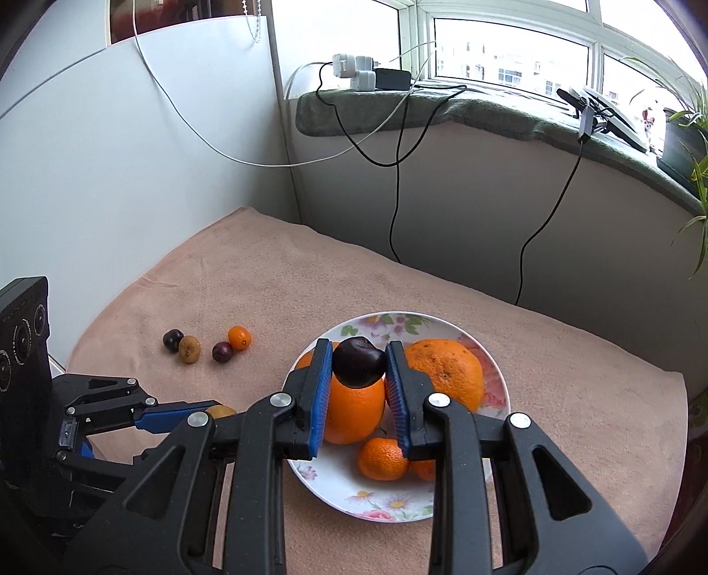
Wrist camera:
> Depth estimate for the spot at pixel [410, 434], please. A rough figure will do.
about 7 centimeters
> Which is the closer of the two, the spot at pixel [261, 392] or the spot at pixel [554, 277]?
the spot at pixel [261, 392]
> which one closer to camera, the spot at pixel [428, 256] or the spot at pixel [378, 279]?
the spot at pixel [378, 279]
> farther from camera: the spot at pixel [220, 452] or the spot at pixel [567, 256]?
the spot at pixel [567, 256]
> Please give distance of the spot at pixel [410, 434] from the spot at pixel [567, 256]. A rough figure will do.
about 39 centimeters
